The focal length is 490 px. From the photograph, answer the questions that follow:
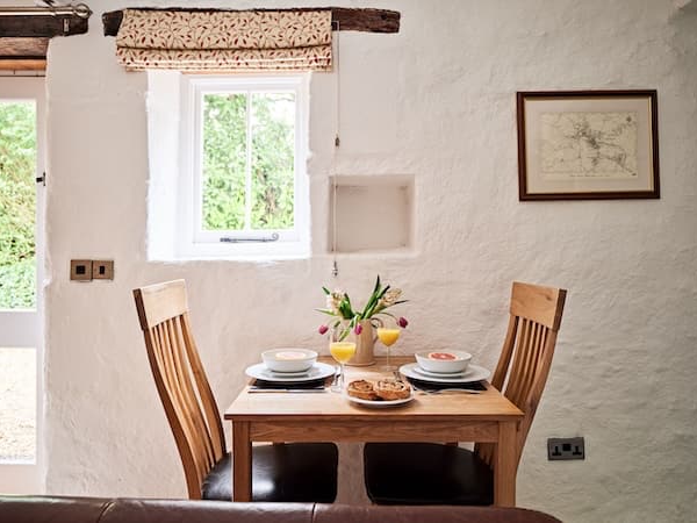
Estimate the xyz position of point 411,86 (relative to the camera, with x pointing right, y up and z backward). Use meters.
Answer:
(0.26, 0.70, -1.96)

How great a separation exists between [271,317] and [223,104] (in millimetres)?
1006

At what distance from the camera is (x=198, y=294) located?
196 cm

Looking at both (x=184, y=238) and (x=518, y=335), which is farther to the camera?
(x=184, y=238)

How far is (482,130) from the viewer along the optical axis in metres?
1.96

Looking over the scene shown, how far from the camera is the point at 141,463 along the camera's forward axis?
196cm

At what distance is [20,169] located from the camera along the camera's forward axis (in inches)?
85.7

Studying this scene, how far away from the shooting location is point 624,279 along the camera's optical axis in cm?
193

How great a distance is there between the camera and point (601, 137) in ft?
6.38

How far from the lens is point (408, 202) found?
84.0 inches

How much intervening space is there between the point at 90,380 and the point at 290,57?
151 centimetres

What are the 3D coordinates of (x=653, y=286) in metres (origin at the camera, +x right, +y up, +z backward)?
(1.21, -0.10, -1.93)

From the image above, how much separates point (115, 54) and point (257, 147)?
663 mm

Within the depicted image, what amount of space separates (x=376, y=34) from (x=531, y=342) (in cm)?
134

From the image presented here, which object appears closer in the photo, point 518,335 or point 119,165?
point 518,335

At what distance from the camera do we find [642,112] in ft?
6.40

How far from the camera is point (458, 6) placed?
197 cm

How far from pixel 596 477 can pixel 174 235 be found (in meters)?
2.00

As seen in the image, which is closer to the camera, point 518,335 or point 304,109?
point 518,335

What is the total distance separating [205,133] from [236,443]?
1479 mm

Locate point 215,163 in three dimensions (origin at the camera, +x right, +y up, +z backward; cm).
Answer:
(-60, 44, -220)
